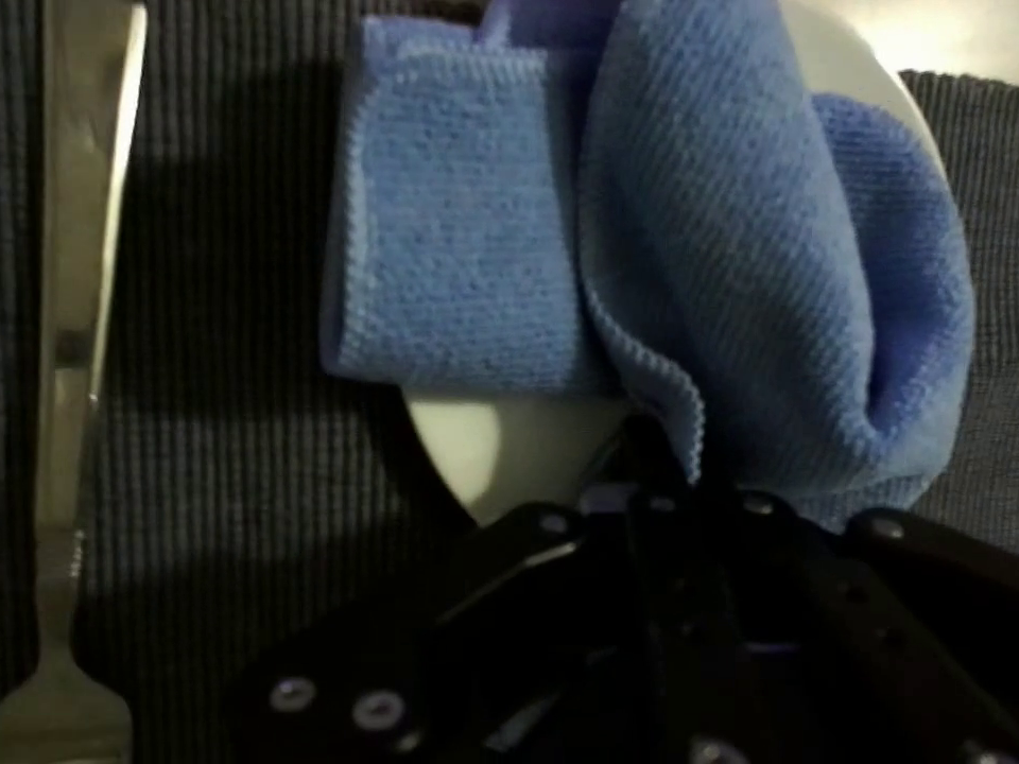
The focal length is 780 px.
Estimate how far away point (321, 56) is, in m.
0.154
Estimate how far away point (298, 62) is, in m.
0.153
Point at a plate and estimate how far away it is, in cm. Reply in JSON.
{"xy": [514, 444], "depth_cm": 16.6}
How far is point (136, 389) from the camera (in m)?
0.154
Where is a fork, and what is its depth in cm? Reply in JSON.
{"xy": [61, 717], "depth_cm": 15.4}
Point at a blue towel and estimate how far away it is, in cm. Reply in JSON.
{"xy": [641, 224], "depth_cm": 14.0}
